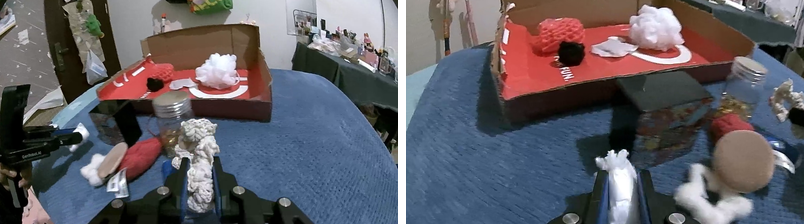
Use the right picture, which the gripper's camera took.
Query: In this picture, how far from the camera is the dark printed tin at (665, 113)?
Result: The dark printed tin at (665, 113) appears at a camera distance of 138 mm.
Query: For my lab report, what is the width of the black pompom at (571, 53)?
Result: From the image, the width of the black pompom at (571, 53) is estimated at 37 mm.
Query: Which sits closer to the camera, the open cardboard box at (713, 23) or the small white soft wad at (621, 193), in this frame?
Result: Comparing the open cardboard box at (713, 23) and the small white soft wad at (621, 193), the smaller distance from the camera belongs to the small white soft wad.
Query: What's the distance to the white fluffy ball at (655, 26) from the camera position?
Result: Relative to the camera, the white fluffy ball at (655, 26) sits at a depth of 317 mm.
